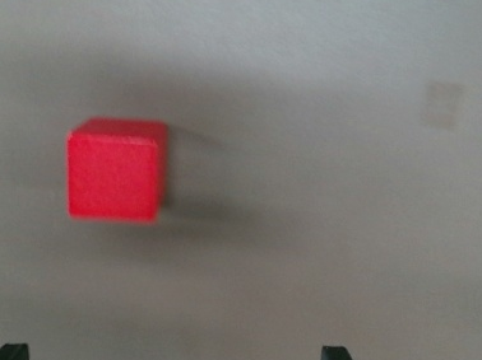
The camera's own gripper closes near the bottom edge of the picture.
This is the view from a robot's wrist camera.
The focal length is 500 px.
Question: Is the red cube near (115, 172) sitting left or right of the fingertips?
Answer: Left.

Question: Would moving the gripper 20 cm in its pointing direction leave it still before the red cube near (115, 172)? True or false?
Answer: False

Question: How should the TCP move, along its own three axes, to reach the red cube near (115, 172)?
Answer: Left: 4.0 cm, up: 5.2 cm, forward: 10.9 cm.

